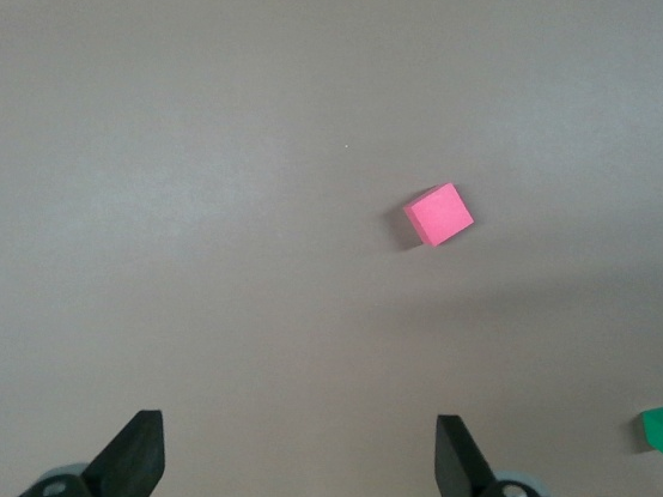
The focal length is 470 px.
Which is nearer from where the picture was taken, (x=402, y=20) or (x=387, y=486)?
(x=402, y=20)

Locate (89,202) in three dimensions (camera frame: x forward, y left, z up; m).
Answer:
(0.637, 0.334, 0.063)

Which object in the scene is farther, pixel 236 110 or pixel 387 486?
pixel 387 486

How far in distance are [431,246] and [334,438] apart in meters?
0.312

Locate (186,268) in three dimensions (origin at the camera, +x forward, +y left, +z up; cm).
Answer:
(64.5, 20.3, -2.9)

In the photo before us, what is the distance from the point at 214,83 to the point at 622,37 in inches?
21.57

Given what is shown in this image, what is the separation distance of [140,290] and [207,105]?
271 mm

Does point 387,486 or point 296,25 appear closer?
point 296,25

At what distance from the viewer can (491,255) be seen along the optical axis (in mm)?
647

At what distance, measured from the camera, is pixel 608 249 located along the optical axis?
647 millimetres

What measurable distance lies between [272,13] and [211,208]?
0.888ft

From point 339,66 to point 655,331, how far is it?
22.82 inches

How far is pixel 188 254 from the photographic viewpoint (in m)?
0.644

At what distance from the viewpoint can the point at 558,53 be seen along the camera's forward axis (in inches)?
24.65

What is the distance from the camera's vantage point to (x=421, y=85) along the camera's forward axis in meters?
0.628

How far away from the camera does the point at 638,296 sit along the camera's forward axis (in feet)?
2.140

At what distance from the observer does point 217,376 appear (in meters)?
0.658

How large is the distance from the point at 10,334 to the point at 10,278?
3.21 inches

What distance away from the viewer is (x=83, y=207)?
0.637 m

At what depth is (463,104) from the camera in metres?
0.631

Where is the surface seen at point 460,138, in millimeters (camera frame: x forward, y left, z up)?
(634, -174, 149)
